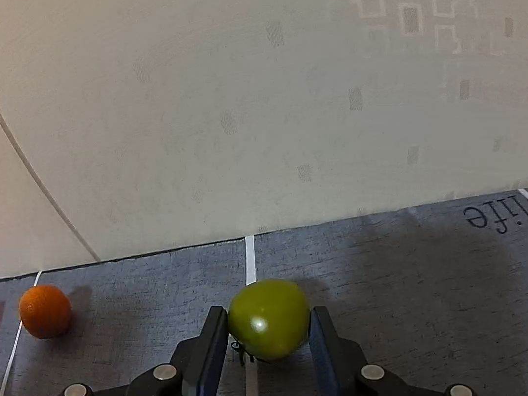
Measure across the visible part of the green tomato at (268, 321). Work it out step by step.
Real size ~ 3.2 cm
Opposite edges: (268, 279), (268, 361)
Size in pixels = 361 - 279 = 82 px
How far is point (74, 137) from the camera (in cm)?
16.5
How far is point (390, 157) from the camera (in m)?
0.187
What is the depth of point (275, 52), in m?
0.141
